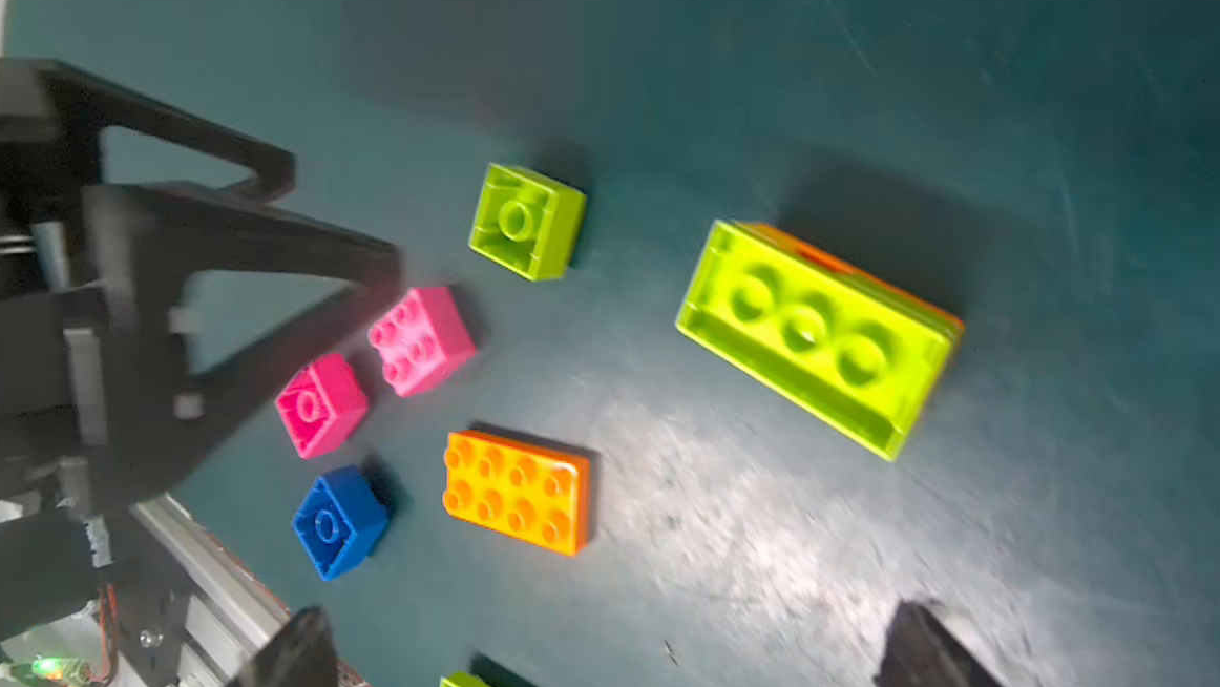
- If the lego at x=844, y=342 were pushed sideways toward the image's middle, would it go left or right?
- left
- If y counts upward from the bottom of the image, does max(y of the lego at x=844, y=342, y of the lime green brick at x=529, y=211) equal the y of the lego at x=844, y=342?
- no
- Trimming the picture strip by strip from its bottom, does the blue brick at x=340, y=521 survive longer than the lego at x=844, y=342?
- no
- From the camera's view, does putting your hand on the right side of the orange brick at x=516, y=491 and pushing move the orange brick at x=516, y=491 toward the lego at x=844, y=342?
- no
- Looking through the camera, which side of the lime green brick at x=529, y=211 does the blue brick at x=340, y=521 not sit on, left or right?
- right
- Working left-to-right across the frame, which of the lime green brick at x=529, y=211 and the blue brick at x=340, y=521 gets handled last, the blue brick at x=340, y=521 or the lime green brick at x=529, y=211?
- the lime green brick
